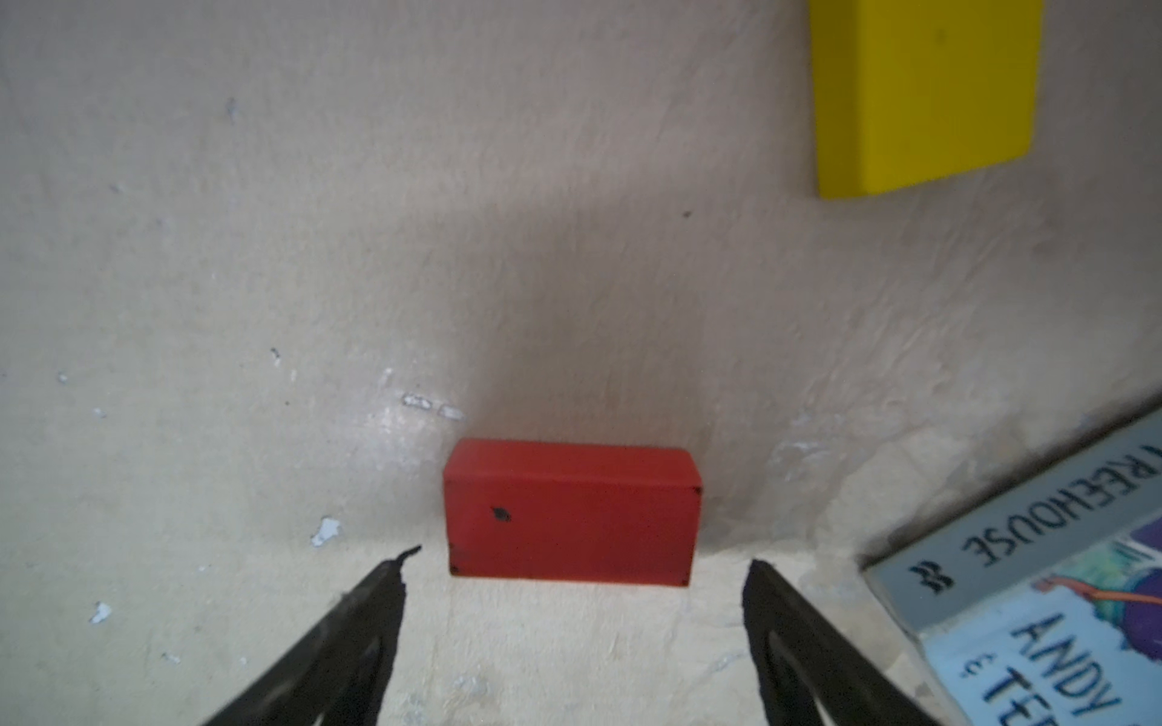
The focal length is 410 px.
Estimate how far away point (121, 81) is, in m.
0.084
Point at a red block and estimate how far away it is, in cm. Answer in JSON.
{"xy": [551, 510], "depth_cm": 9.6}
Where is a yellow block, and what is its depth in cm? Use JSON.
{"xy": [922, 69], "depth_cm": 6.9}
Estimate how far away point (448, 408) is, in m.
0.105
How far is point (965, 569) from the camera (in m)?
0.101
